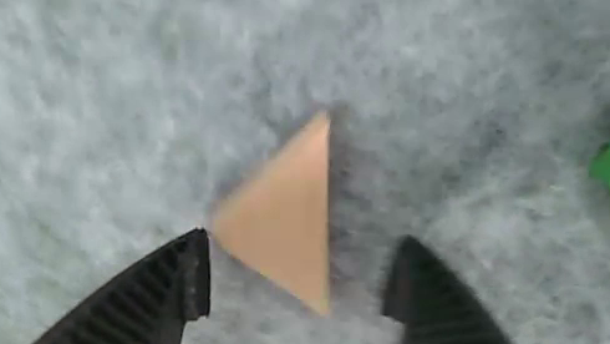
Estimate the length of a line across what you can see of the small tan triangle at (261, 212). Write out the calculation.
True size: about 2.6 cm
Endpoints: (214, 212), (328, 213)
Size in pixels = sqrt((328 - 214)^2 + (213 - 212)^2) = 114 px
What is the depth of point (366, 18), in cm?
11.0
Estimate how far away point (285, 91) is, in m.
0.116
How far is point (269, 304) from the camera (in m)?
0.137
